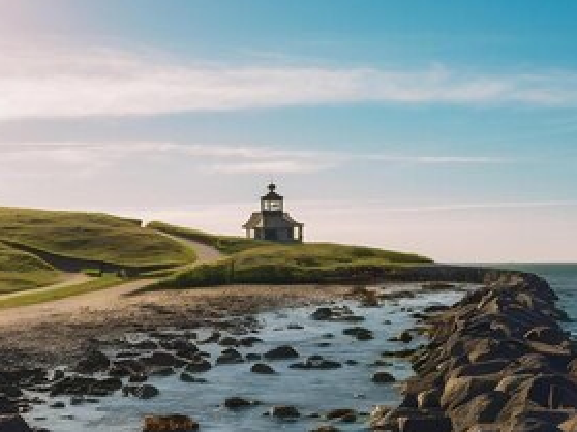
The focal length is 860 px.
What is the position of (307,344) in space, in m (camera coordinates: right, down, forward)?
(0.82, 5.72, 38.32)

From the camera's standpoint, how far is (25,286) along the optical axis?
6703cm

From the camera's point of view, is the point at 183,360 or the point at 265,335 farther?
the point at 265,335

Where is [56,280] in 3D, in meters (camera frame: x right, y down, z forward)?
(-19.93, 5.54, 73.73)

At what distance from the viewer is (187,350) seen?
34.2 meters

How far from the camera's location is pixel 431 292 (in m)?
79.1

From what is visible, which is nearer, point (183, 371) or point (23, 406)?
point (23, 406)

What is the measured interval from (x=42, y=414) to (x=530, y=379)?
40.7 feet

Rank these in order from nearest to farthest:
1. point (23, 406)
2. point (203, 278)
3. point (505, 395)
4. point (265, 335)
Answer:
point (505, 395) < point (23, 406) < point (265, 335) < point (203, 278)

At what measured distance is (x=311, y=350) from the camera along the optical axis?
1435 inches

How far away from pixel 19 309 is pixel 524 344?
31.2 metres

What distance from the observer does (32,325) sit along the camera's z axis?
41.3 metres

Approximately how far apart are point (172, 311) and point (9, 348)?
18.3 meters

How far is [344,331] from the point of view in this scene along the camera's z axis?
43.0m

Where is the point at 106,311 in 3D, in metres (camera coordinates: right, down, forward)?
(-10.57, 5.54, 49.78)

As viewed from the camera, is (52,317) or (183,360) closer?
(183,360)

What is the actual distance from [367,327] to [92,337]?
14971 millimetres

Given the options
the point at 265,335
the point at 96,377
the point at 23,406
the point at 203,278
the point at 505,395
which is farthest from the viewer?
the point at 203,278

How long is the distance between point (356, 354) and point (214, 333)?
8108mm

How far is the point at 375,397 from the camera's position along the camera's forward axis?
25.5 meters

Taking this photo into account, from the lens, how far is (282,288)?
7355cm

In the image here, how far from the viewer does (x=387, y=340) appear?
40488mm

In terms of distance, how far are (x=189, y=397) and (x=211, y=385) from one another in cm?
219
